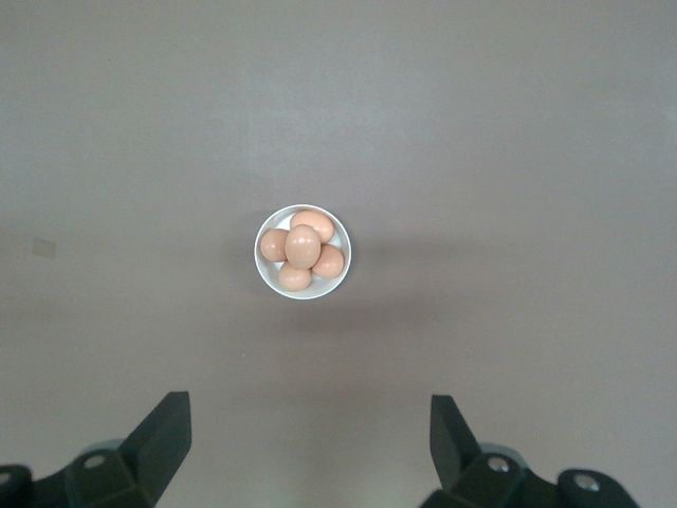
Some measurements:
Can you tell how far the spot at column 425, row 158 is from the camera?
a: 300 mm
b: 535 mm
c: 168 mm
b
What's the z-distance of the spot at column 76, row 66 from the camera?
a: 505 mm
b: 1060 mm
a
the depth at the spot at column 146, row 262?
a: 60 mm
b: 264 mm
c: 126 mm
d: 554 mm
d
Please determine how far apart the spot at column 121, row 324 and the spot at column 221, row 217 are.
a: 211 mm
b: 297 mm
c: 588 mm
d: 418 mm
a
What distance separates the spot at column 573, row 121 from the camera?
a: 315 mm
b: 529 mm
b
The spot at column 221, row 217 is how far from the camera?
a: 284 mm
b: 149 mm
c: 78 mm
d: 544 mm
d
